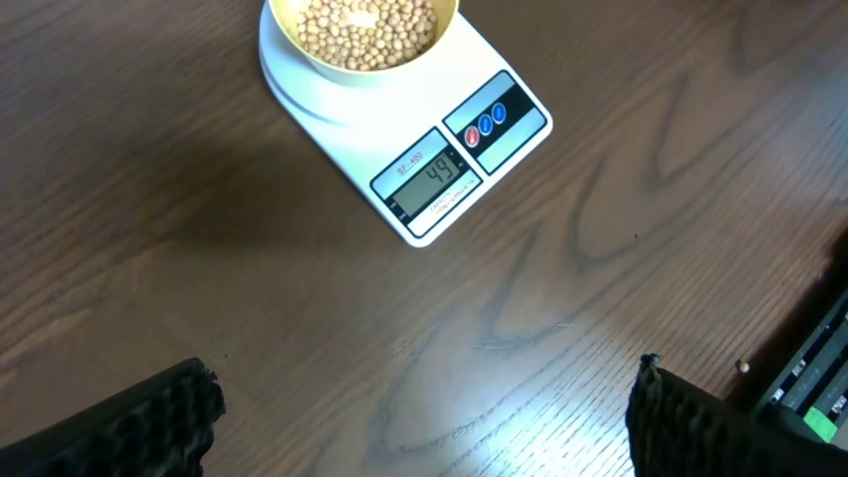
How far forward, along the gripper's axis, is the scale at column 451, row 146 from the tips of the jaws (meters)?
about 0.252 m
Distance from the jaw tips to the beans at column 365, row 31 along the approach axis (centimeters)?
about 25.9 cm
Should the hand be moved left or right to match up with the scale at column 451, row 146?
right
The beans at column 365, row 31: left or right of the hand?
left
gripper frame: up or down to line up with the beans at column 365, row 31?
up
